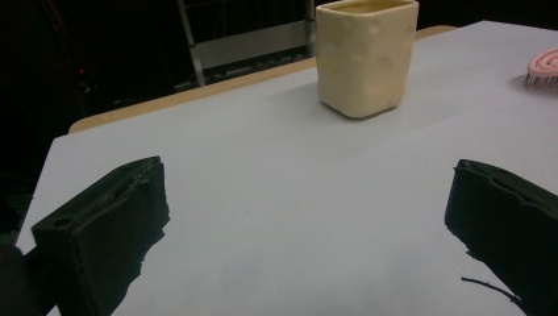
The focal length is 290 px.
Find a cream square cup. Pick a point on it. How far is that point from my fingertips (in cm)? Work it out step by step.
Where the fingertips would meet: at (303, 177), depth ≈ 11.4 cm
Cream square cup: at (365, 28), depth ≈ 25.9 cm
Ahead = object depth - fingertip depth = 25.9 - 11.4 = 14.5 cm
Right of the fingertips ≈ 6.9 cm
Down from the fingertips ≈ -12.6 cm
Distance = √(ahead² + right² + down²) = √(14.5² + 6.9² + (-12.6)²) = 20.4 cm
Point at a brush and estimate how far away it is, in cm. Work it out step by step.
Location: (541, 78)
Edges: (540, 53), (540, 90)
Size in the image = 90 - 53 = 37 px
Physical size ≈ 4.5 cm
Depth = focal length × physical size / size in the image = 290 × 4.5 / 37 = 35.3 cm
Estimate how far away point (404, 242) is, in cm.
19.2
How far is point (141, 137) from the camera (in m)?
0.342
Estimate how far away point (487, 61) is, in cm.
42.6
